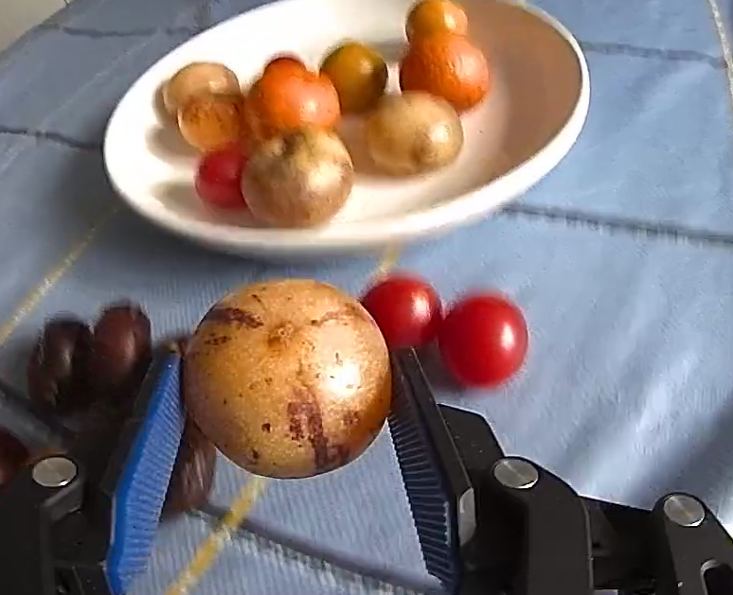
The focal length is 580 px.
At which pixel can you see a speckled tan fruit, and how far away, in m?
(287,376), 0.106 m

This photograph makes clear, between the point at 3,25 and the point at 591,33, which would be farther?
the point at 3,25

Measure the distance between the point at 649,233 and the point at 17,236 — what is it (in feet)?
1.085

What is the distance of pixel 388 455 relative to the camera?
0.615 ft

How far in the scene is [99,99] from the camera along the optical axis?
39.3 centimetres

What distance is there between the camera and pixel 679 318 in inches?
7.86

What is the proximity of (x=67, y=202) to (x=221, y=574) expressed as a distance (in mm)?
242

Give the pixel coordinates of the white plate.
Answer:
[555,101]

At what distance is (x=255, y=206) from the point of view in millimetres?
231

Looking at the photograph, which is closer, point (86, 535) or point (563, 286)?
point (86, 535)

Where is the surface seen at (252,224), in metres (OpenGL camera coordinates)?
(-0.049, 0.031, -0.247)

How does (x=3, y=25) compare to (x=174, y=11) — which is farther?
(x=3, y=25)

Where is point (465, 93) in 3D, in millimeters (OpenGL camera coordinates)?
(49, 95, -262)

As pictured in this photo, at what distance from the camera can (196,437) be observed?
0.182 meters

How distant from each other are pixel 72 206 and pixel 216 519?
0.710 ft

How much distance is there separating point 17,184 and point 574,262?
0.340 m

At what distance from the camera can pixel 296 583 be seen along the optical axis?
6.38 inches

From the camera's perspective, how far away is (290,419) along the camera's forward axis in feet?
0.346

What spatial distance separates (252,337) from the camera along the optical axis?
10.9 centimetres
